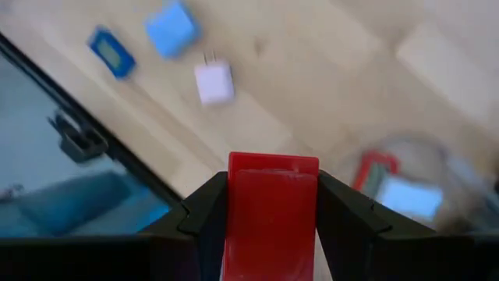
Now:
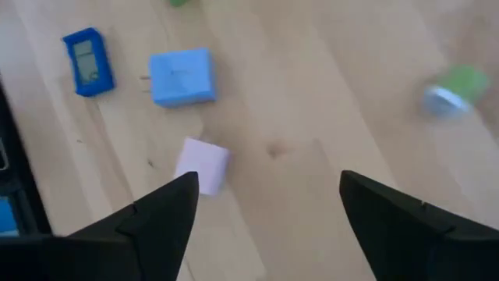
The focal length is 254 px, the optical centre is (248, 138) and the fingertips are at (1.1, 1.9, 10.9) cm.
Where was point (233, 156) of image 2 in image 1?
[232, 66]
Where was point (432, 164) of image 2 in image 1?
out of view
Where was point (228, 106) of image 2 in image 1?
[214, 35]
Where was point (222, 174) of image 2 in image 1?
[230, 83]
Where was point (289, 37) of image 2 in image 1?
out of view
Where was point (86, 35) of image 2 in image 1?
[99, 36]
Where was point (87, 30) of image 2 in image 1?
[97, 32]
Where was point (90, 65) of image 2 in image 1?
[113, 56]
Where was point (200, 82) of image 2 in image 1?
[184, 26]
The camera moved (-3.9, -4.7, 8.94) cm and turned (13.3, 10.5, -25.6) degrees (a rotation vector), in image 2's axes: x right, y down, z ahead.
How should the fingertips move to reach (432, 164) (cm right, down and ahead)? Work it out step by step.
In image 1: out of view, so can't triangulate
Depth by eye ≈ 22.7 cm
Right of the camera ≈ 16.7 cm
Down from the camera ≈ 2.3 cm
From the fingertips = (right, down, depth) − fingertips = (16.7, 2.3, 22.7) − (1.1, 1.9, 10.9) = (15.6, 0.4, 11.8) cm
Is that point where the fingertips would close? no
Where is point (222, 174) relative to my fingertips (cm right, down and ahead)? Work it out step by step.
In image 1: (230, 83)
Lens distortion: small
Corrected for the turn = (230, 83) rotated by (-13.3, -10.5, 25.6) degrees = (197, 128)
Shift in y = 128 − 174 = -46 px
Pixels from centre = 128 − 138 = -10 px
Depth = (focal length × move down − pixels from centre × move ahead) ÷ shift = (254 × (-4.7) − (-10) × 8.94) ÷ (-46) = (-1193.8 − (-89.4)) ÷ (-46) = -1104.4 ÷ (-46) = 24.0 cm
Right of the camera = (x − centre x) × depth ÷ focal length = (222 − 248) × 24.0 ÷ 254 = -2.5 cm
Down from the camera = (y − centre y) × depth ÷ focal length = (174 − 138) × 24.0 ÷ 254 = 3.4 cm
From the fingertips = (right, down, depth) − fingertips = (-2.5, 3.4, 24.0) − (1.1, 1.9, 10.9) = (-3.6, 1.5, 13.1) cm
Is that point where the fingertips would close? no
